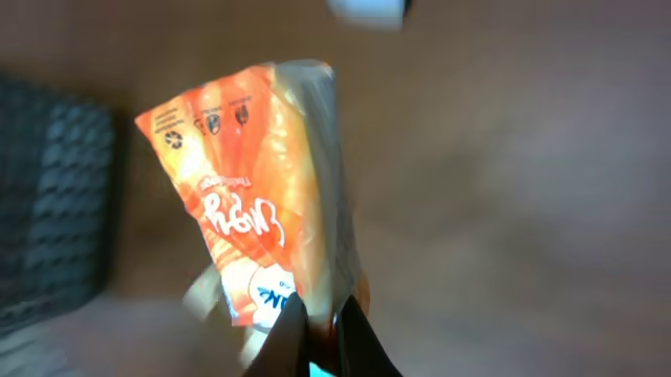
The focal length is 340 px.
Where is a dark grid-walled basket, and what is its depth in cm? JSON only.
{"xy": [57, 135], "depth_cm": 48.3}
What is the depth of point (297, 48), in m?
0.429
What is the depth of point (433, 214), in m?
0.337
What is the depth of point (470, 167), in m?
0.322
